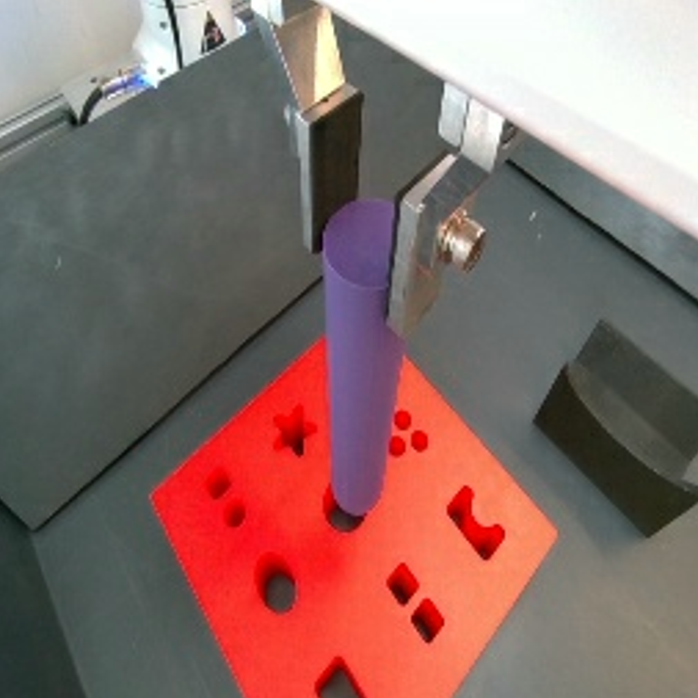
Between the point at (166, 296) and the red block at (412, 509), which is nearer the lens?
The red block at (412, 509) is closer to the camera.
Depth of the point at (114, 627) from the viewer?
It's 34.4 cm away.
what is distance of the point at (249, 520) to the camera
Around 33.5 cm.
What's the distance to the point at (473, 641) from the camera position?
29.8 cm from the camera.
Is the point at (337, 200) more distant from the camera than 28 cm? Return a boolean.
false
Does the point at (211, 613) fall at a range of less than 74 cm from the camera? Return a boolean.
true
